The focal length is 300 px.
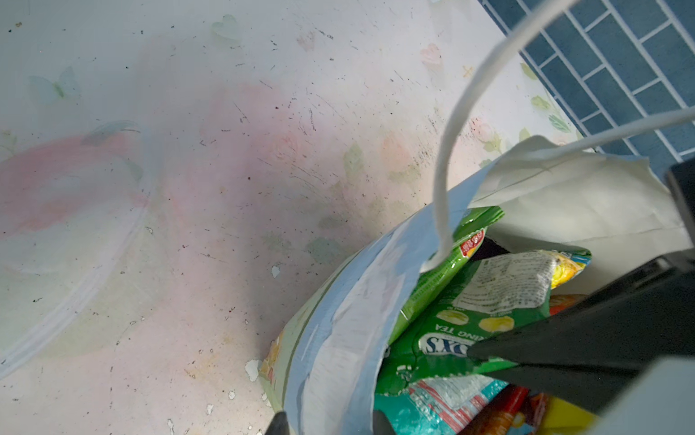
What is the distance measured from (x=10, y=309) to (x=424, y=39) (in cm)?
57.8

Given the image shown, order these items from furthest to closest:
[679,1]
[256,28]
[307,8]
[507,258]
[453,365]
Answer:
[679,1], [307,8], [256,28], [507,258], [453,365]

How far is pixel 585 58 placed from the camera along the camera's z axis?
0.57 m

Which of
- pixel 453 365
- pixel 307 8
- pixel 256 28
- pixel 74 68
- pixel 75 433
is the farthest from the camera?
pixel 307 8

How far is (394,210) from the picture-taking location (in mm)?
396

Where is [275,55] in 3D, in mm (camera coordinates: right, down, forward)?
(-93, -188, 392)

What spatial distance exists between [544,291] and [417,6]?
46.3 cm

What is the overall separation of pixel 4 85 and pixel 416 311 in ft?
1.42

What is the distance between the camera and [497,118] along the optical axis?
0.50 m

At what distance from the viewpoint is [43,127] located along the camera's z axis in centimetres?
28.9

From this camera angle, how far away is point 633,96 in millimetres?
558

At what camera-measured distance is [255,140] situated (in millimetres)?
358

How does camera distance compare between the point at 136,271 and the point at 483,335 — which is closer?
the point at 483,335

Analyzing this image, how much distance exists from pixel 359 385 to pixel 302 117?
33.8 cm

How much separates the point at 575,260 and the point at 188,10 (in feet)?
1.49

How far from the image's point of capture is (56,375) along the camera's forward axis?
0.805 feet

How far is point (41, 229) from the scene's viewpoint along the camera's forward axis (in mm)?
268

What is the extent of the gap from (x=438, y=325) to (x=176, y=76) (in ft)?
1.20

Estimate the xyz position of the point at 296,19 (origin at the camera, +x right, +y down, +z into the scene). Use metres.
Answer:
(-0.069, -0.240, 0.414)

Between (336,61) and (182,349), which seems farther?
(336,61)

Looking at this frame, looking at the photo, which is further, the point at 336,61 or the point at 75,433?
the point at 336,61

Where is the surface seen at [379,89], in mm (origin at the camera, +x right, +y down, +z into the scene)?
(42, -162, 434)

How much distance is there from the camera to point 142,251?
29.1 centimetres
